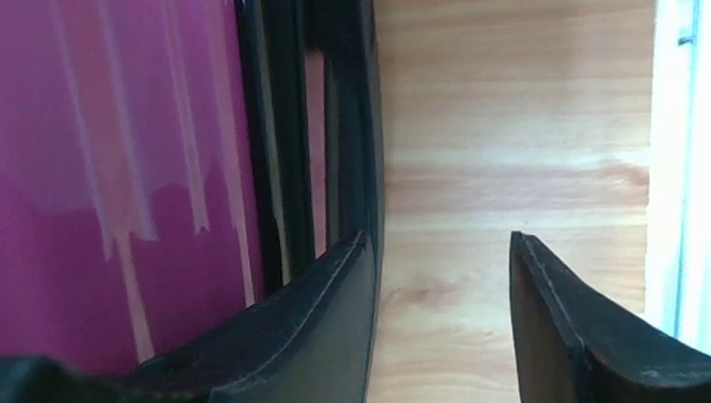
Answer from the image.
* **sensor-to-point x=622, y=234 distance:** 26 centimetres
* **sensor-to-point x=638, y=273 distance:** 27 centimetres
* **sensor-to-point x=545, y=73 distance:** 24 centimetres
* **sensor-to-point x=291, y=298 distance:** 10 centimetres
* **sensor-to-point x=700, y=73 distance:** 25 centimetres
